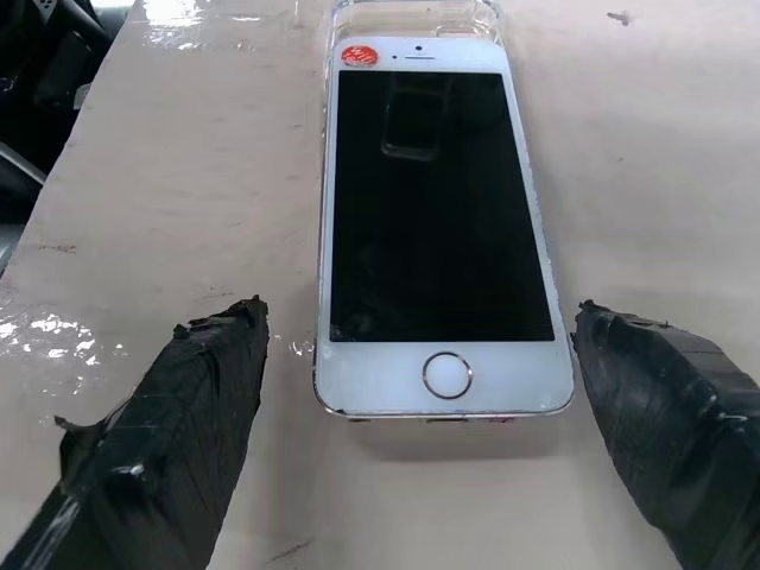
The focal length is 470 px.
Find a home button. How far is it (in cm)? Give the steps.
Position in the image: (447, 373)
Edges: (429, 357), (464, 393)
Size in the image = √((464 - 429)² + (393 - 357)²) = 50 px
Actual size ≈ 1.0 cm
Depth = focal length · actual size / size in the image = 470 · 1.0 / 50 = 9.4 cm
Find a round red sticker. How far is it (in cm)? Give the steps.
Position in the image: (360, 56)
Edges: (342, 55), (378, 55)
Size in the image = 378 - 342 = 36 px
Actual size ≈ 1.1 cm
Depth = focal length · actual size / size in the image = 470 · 1.1 / 36 = 14.4 cm
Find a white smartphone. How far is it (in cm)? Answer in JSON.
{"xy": [442, 325], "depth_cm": 10.3}
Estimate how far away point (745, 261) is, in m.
0.122
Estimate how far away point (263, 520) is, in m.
0.097
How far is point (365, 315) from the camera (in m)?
0.102
